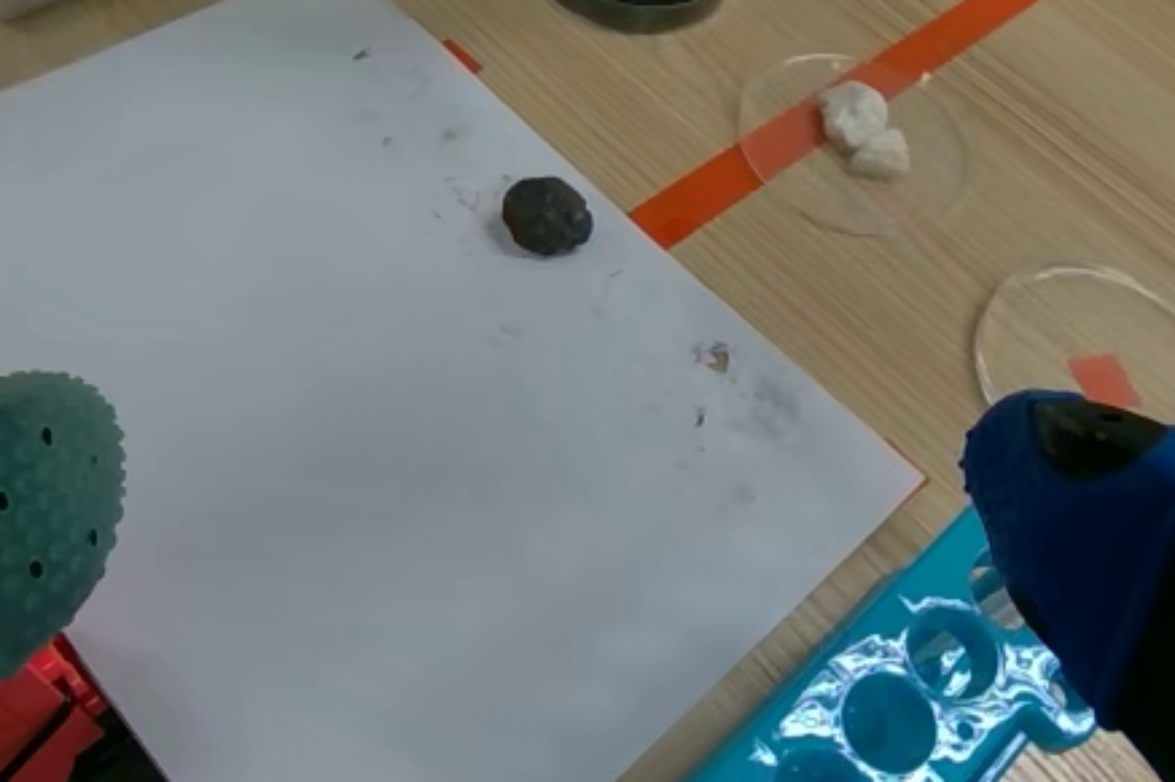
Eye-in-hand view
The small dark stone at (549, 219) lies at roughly 34 centimeters from the camera.
